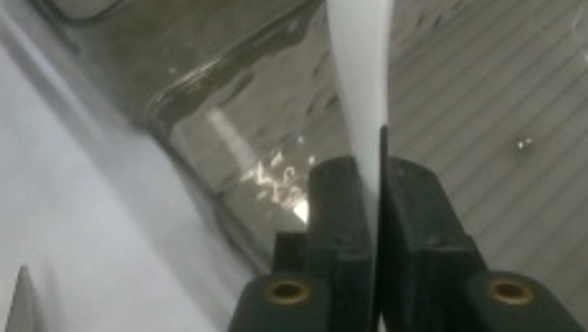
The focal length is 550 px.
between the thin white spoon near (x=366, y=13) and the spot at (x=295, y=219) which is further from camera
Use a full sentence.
When the thin white spoon near (x=366, y=13) and the spot at (x=295, y=219) are compared by camera distance, the farther is the spot at (x=295, y=219).
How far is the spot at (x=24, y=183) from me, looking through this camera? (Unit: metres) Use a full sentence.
Along the camera's viewing axis, the spot at (x=24, y=183) is 0.255m out.
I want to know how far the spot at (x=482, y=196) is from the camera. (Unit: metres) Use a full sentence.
The depth of the spot at (x=482, y=196) is 0.234m.
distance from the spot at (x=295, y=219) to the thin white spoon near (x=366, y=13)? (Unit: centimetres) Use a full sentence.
A string stretched from the spot at (x=295, y=219) to the thin white spoon near (x=366, y=13) would measure 15.5cm.
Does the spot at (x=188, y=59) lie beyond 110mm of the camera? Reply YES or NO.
YES
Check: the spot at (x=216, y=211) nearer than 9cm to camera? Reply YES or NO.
NO
